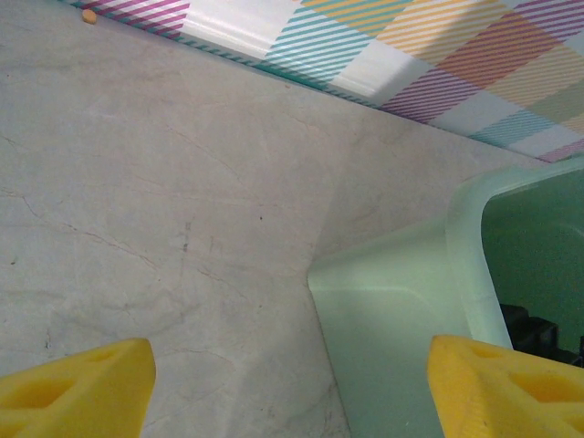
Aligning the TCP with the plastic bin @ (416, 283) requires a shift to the right.
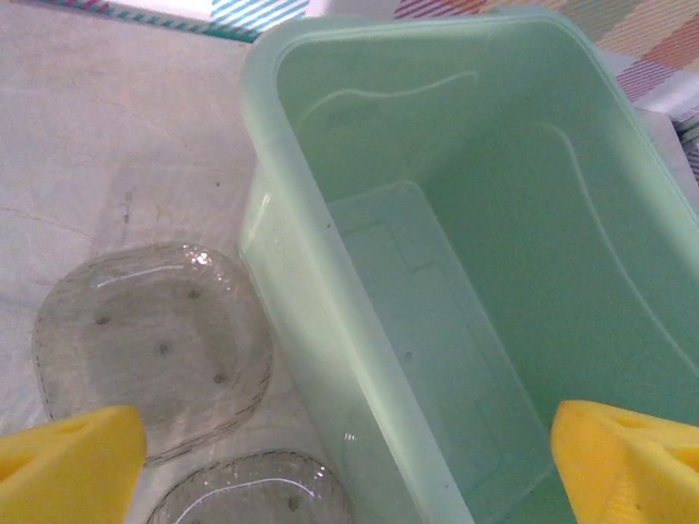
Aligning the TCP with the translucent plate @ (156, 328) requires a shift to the left.
